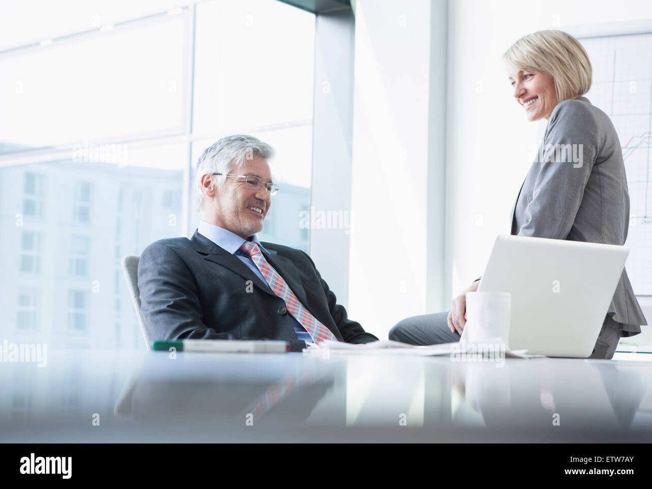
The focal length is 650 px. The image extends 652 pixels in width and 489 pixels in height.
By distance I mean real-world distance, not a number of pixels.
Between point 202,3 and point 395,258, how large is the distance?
101 inches

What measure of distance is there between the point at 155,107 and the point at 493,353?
220 inches

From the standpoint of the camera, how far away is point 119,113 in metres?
6.27

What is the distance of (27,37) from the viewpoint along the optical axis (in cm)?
574

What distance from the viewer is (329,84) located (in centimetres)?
374

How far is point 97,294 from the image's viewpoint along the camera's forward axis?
312 inches

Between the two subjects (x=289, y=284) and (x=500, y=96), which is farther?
(x=500, y=96)

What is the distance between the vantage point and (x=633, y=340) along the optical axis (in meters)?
2.78

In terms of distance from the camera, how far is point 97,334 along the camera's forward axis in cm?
777

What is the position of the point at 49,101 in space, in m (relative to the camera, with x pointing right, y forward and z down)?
(-2.75, 6.48, -1.43)

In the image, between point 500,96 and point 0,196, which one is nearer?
point 500,96

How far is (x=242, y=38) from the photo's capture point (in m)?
5.08

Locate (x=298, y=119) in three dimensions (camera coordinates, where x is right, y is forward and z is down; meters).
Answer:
(-0.17, 4.05, -0.78)

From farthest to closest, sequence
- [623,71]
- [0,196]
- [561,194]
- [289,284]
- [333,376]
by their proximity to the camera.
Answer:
1. [0,196]
2. [623,71]
3. [289,284]
4. [561,194]
5. [333,376]

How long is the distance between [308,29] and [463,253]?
172cm

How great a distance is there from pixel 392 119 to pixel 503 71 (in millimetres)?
588

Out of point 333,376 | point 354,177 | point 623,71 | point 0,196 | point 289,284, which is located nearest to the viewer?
point 333,376

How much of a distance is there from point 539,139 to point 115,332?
6.04m

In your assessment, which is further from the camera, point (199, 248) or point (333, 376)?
point (199, 248)

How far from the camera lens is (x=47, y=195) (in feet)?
26.3

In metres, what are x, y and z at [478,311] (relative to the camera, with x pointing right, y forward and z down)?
(0.27, 1.14, 0.12)

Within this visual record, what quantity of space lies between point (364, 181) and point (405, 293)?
25.3 inches
